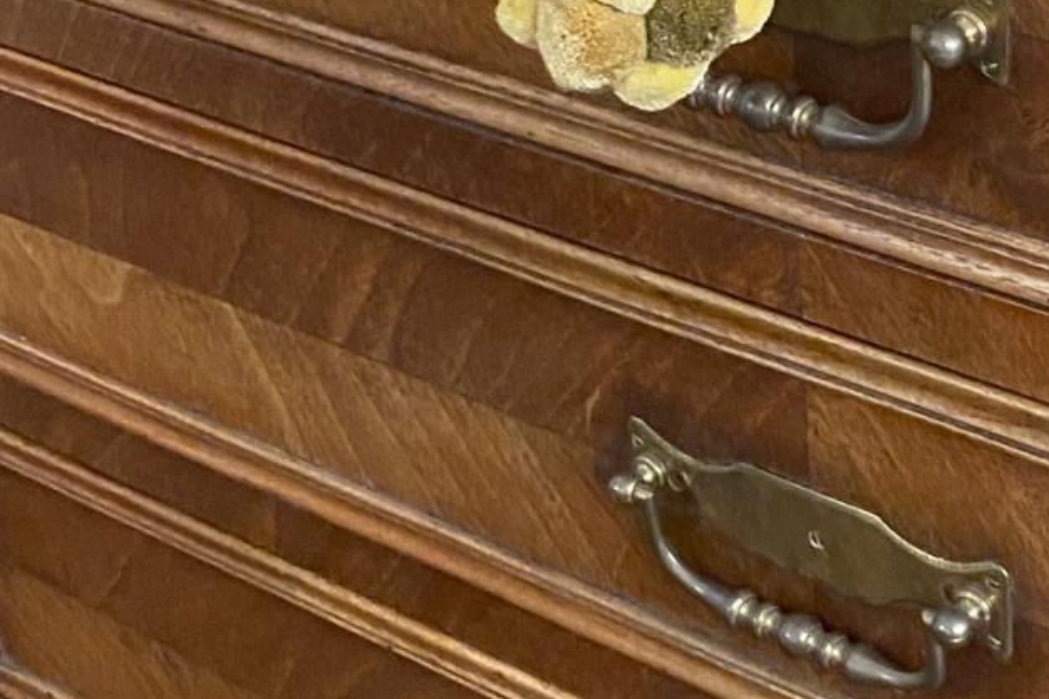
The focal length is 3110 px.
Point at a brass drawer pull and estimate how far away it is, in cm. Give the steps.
Location: (815, 554)
Opposite edges: (617, 473), (1009, 654)
Apparent size = √((1009 − 617)² + (654 − 473)²) = 432 px
Physical size ≈ 12.2 cm
Distance from the camera = focal length × physical size ÷ apparent size = 3110 × 12.2 ÷ 432 = 87.8 cm
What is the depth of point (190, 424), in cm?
106.7
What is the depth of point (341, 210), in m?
0.966
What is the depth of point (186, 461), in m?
1.081
